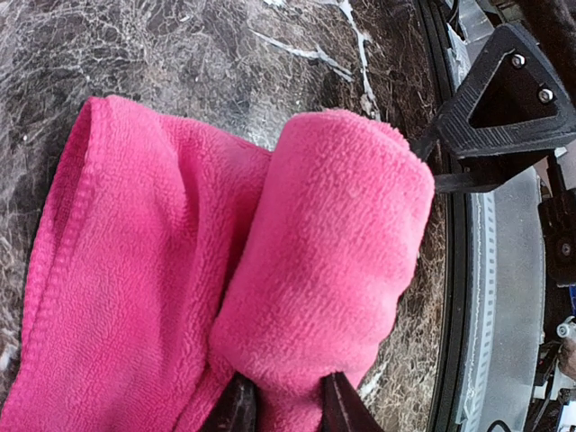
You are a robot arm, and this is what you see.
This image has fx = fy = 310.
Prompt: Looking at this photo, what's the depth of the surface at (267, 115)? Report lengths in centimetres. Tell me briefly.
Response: The surface at (267, 115) is at a depth of 13.8 cm.

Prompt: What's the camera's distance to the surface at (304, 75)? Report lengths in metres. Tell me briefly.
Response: The camera sees the surface at (304, 75) at a depth of 0.154 m.

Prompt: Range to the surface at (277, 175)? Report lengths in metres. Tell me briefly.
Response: The camera sees the surface at (277, 175) at a depth of 0.079 m.

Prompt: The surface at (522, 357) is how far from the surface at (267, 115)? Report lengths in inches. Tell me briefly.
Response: The surface at (267, 115) and the surface at (522, 357) sit about 20.4 in from each other.

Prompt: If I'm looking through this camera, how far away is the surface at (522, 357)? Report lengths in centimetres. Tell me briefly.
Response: The z-distance from the camera to the surface at (522, 357) is 34.8 cm.

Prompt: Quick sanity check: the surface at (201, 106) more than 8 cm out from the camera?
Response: yes

